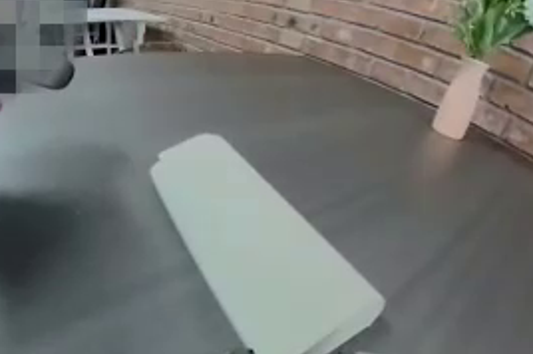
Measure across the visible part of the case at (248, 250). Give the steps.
True span ≈ 5.8 cm
Edges: (205, 278), (302, 216)
Apparent span = √((302 − 205)² + (278 − 216)²) = 115 px
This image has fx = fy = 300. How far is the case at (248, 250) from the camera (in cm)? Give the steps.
Distance = focal length × true span / apparent span = 300 × 5.8 / 115 = 15.1 cm
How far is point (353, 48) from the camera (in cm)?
73.2
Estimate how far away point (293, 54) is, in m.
0.821
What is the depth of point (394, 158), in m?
0.332
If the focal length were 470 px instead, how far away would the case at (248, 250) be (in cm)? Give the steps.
Distance = focal length × true span / apparent span = 470 × 5.8 / 115 = 23.7 cm
